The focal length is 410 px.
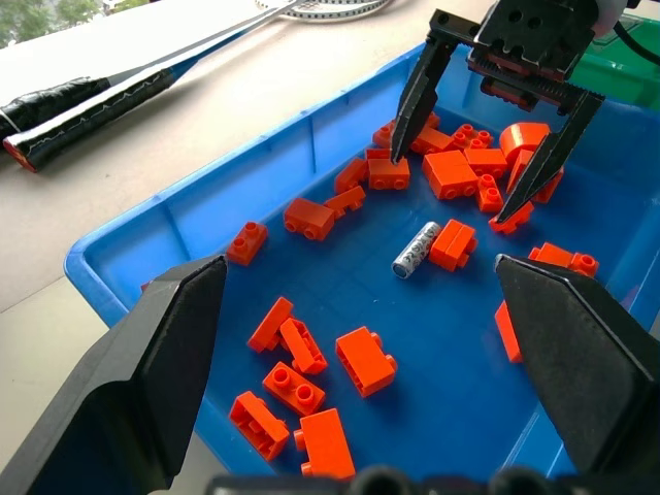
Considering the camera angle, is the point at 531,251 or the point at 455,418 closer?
the point at 455,418

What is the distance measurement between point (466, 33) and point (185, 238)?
19.7cm

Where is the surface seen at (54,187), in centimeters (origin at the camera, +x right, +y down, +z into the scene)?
(-20.9, -5.1, 30.5)

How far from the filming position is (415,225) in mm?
274

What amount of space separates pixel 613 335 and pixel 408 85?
0.227 meters

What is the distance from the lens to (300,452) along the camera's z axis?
0.183m

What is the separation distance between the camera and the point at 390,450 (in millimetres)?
187

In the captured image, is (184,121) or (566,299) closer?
(566,299)

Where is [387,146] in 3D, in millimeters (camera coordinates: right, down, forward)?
(46, -84, 322)

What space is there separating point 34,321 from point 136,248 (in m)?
0.083

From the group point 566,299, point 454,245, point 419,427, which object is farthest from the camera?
point 454,245

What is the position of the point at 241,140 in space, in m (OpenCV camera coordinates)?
(-0.072, -0.094, 0.337)

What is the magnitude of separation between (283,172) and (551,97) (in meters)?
0.162

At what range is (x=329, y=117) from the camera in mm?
277

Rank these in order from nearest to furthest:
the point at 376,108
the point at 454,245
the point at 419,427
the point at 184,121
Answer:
1. the point at 419,427
2. the point at 454,245
3. the point at 376,108
4. the point at 184,121

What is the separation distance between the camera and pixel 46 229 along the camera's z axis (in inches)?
10.96

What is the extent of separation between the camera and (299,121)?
0.258 metres

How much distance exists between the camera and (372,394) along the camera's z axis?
0.203 meters

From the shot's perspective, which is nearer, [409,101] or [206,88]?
[409,101]

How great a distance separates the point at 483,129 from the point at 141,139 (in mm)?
290

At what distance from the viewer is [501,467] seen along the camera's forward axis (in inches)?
7.18

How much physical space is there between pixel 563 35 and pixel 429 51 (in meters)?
0.078

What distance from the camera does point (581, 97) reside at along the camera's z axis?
0.203 metres
